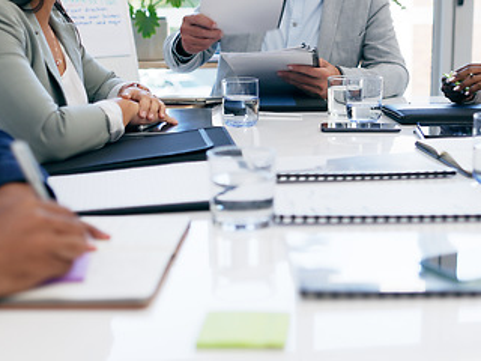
Which sits in front relative to the camera, the document at column 388, row 202 or the paper on clipboard at column 269, row 65?
The document
From this vantage point, how far off is the notebook at column 406, row 271, in m? No need to be exact.
0.9 m
How far do you reckon the notebook at column 406, row 271 is from the black folder at column 145, row 151, in m? No need to be exact.
0.6 m
